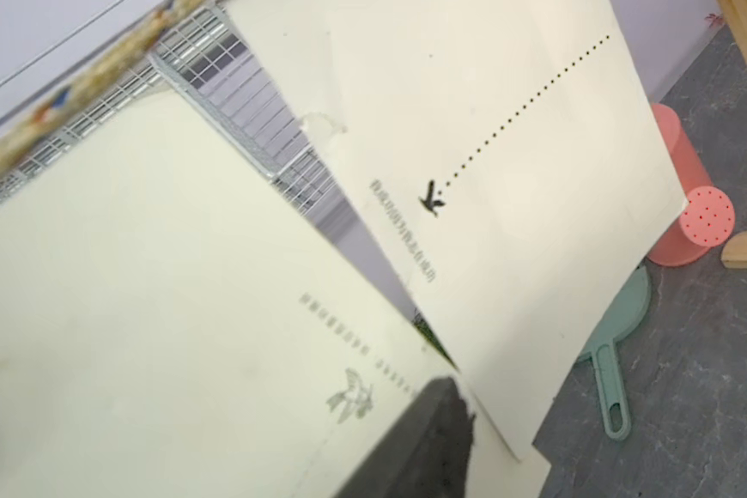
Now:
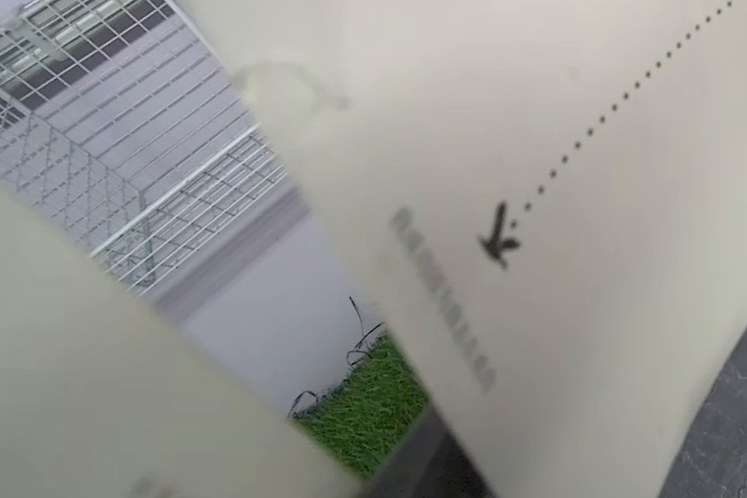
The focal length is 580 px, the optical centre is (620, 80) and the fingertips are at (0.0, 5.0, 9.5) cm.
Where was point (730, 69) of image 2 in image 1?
[586, 98]
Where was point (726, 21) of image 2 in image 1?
[579, 69]
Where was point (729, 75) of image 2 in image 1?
[586, 102]
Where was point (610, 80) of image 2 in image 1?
[497, 111]
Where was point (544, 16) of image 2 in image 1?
[459, 77]
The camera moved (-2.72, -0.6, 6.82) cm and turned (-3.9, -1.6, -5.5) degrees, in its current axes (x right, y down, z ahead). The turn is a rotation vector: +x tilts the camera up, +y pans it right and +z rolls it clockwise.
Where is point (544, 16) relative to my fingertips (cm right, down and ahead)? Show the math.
In image 1: (459, 77)
Lens distortion: small
Corrected for the turn = (459, 77) rotated by (3.9, 1.6, 5.5) degrees = (479, 23)
Disparity in x = 479 - 544 = -65 px
Pixels from centre = 479 - 620 = -141 px
Depth = (focal length * move right - pixels from centre * move ahead) / disparity = (580 * (-2.72) - (-141) * 6.82) / (-65) = (-1577.6 - (-961.62)) / (-65) = -615.98 / (-65) = 9.5 cm
Right of the camera = (x - centre x) * depth / focal length = (544 - 620) * 9.5 / 580 = -1.2 cm
Down from the camera = (y - centre y) * depth / focal length = (16 - 80) * 9.5 / 580 = -1.0 cm
Offset = (right, down, depth) - fingertips = (-1.2, -1.0, 9.5) - (0.0, 5.0, 9.5) = (-1.2, -6.0, 0.0) cm
Between the fingers? no
